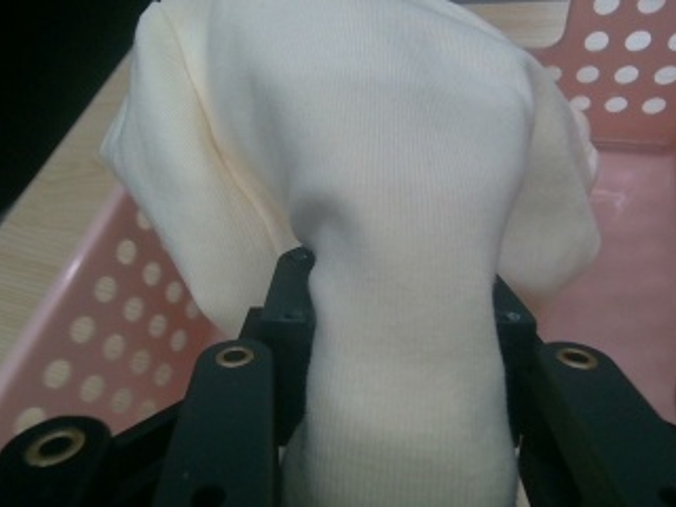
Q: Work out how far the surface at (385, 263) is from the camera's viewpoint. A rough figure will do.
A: Close to 74 mm.
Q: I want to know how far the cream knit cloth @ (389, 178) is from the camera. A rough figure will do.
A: It's roughly 77 mm from the lens.
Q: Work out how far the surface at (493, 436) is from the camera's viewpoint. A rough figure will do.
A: The surface at (493, 436) sits about 68 mm away.
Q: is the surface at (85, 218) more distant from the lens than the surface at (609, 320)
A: yes
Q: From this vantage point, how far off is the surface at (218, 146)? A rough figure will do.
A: The depth is 110 mm.
